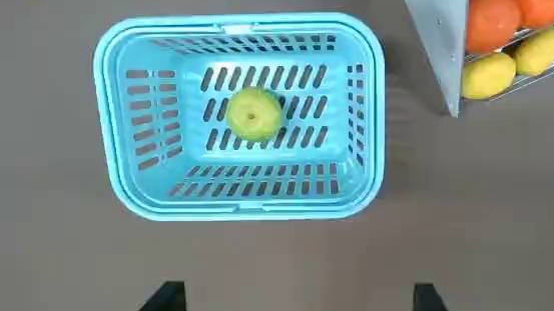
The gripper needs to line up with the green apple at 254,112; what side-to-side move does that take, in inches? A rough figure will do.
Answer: It comes to 4 in left.
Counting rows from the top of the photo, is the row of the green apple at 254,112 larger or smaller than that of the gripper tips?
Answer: The row number is smaller for the green apple at 254,112.
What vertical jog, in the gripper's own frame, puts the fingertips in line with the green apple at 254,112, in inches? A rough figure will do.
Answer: You'd move 3 in up.
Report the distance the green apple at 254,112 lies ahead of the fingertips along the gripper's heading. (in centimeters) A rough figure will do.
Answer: Looks like 40 cm.
